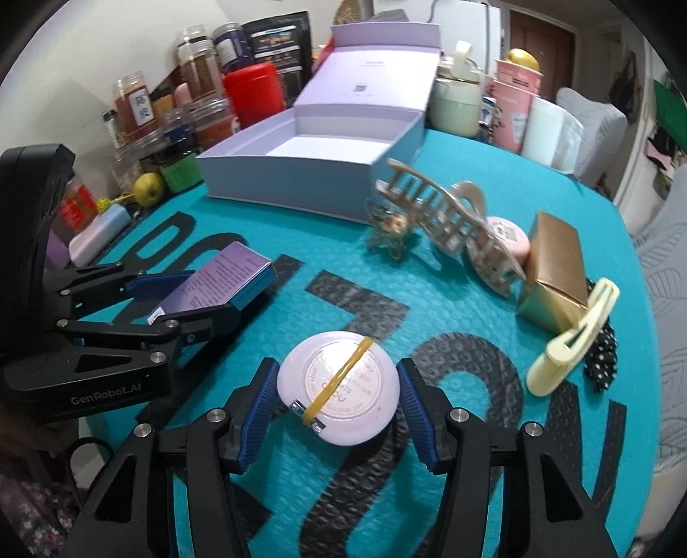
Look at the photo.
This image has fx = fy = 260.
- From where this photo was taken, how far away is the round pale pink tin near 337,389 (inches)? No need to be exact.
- Approximately 4 in.
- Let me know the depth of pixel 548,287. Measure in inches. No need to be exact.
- It's 5 in away.
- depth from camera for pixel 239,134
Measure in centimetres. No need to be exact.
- About 30 cm from the camera.
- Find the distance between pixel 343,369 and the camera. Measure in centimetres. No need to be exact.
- I'd say 11 cm.
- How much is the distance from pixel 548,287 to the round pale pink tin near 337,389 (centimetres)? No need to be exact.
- Looks like 14 cm.
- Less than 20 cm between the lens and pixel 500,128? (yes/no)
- no
